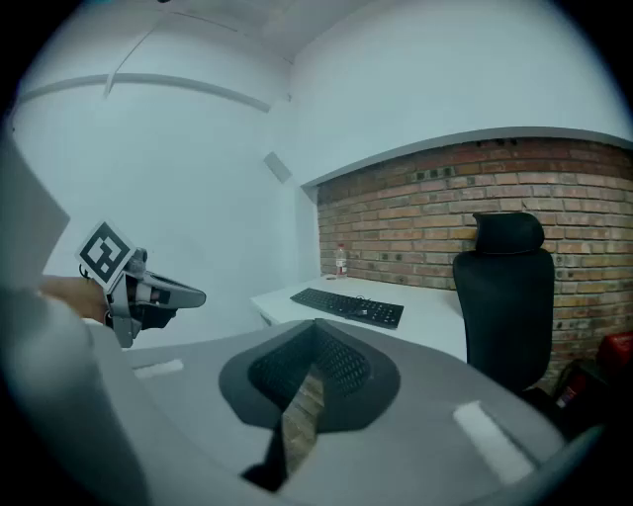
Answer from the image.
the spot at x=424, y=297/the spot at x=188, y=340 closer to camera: the spot at x=424, y=297
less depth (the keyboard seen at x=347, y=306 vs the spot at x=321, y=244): the keyboard seen at x=347, y=306
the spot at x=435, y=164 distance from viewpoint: 54.8 centimeters
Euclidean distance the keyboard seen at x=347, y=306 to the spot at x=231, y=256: 73.0 centimeters
